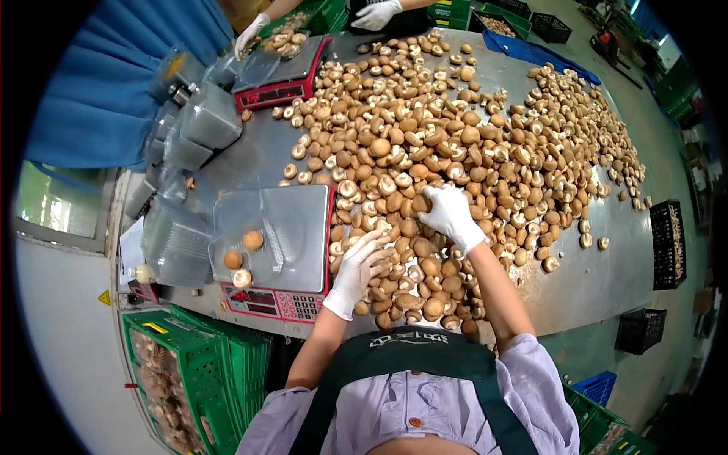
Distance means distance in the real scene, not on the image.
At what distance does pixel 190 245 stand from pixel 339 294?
0.374m

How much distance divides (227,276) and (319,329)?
0.269m

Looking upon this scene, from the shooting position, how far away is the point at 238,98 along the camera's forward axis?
600 millimetres

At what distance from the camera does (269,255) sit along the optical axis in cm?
44.8

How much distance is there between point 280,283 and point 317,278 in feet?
0.268

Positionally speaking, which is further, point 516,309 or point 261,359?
point 261,359

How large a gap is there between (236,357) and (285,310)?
11.77 inches

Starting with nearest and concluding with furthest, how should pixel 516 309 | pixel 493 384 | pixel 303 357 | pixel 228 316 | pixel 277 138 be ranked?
pixel 493 384
pixel 516 309
pixel 303 357
pixel 228 316
pixel 277 138

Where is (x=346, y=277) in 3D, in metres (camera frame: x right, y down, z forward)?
(-0.040, 0.070, 0.363)

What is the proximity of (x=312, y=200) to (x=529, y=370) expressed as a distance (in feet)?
1.567

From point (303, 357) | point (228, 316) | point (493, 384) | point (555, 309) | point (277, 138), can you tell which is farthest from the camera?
point (277, 138)

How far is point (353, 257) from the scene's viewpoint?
1.222 ft

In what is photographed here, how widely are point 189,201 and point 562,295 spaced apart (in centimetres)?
119.8

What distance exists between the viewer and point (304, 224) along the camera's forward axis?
45.9cm

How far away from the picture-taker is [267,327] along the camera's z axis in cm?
52.9

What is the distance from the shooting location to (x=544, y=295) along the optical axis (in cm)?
45.4

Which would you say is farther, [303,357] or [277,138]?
[277,138]

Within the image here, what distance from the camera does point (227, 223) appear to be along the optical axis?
0.480 meters

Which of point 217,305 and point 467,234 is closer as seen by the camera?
point 467,234

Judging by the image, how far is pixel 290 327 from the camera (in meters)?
0.521

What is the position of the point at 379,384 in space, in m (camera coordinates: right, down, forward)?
(0.008, 0.175, 0.230)

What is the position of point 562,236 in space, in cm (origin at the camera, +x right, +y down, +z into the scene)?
(51.2, 1.0, 47.2)

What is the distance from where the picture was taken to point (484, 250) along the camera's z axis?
36.3cm
